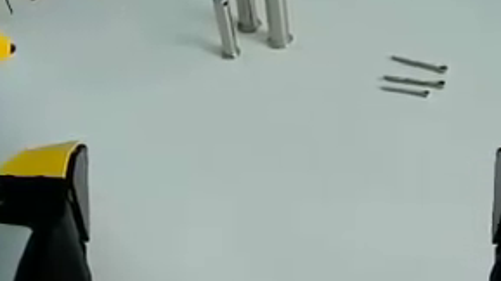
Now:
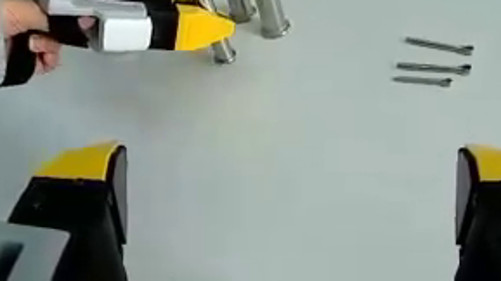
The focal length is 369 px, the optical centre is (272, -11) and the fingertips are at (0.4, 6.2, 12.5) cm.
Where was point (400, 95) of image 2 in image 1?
[386, 101]
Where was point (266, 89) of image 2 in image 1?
[273, 90]
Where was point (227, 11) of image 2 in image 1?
[237, 20]
